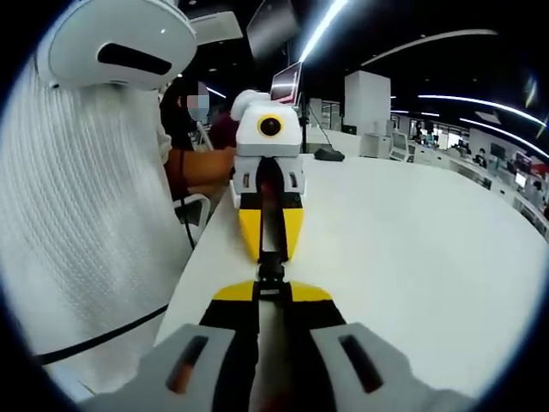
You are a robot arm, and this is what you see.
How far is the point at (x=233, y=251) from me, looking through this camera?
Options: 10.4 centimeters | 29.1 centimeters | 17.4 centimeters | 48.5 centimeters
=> 17.4 centimeters
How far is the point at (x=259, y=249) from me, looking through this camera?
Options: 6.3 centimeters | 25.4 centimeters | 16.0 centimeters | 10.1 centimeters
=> 16.0 centimeters
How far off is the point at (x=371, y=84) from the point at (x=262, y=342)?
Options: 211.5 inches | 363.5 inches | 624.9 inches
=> 211.5 inches
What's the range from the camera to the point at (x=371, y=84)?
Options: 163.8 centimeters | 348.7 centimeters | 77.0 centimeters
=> 348.7 centimeters
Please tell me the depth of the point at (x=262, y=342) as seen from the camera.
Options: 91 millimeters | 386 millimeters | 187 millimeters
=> 91 millimeters
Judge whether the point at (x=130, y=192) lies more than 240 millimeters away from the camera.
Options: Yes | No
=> No
